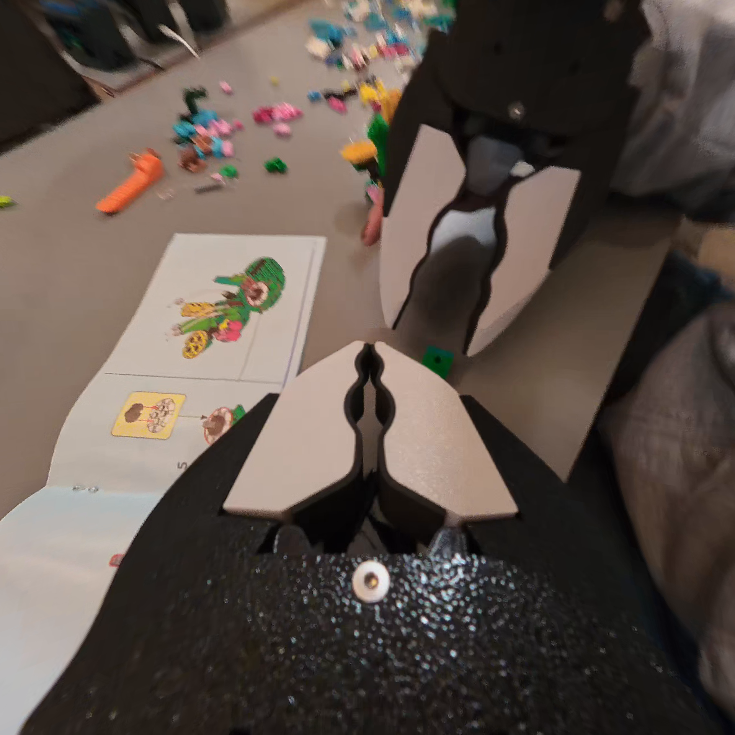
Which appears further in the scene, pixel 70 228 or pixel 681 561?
pixel 70 228

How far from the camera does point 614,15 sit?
0.381 feet

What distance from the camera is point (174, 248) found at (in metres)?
0.25

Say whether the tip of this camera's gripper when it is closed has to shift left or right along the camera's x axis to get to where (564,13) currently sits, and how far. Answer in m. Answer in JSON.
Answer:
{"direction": "right", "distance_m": 0.075}

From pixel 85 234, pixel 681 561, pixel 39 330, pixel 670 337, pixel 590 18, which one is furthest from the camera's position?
pixel 670 337

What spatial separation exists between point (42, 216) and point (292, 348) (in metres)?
0.28

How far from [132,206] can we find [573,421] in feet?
1.25

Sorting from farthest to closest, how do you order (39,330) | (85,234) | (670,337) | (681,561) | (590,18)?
(670,337)
(85,234)
(39,330)
(681,561)
(590,18)

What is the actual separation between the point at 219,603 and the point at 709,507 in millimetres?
242

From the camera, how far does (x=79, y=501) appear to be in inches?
6.27

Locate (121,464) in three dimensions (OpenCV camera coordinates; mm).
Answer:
(-135, 53, 169)

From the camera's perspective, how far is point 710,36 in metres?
0.17

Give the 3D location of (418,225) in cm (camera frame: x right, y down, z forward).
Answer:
(2.4, -6.8, 14.8)

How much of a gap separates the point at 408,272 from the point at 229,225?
18.5cm

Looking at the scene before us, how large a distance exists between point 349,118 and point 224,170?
14.2cm

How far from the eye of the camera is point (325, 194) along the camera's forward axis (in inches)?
10.62

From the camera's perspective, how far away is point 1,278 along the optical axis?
242 millimetres

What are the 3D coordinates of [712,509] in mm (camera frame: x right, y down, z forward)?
(184, 76, 165)

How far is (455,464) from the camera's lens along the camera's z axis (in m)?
0.07

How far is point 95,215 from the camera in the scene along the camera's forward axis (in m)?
0.27

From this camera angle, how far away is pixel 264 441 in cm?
7.9

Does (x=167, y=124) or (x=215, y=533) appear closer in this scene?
(x=215, y=533)

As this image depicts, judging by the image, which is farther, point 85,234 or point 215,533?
point 85,234

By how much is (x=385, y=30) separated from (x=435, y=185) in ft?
1.52

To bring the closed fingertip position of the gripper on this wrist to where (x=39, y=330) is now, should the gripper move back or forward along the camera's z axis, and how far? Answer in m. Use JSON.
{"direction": "forward", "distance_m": 0.073}

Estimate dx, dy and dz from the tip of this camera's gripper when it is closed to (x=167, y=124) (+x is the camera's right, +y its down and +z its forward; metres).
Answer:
(-0.217, -0.253, 0.190)

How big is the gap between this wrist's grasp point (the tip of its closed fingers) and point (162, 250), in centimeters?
21.3
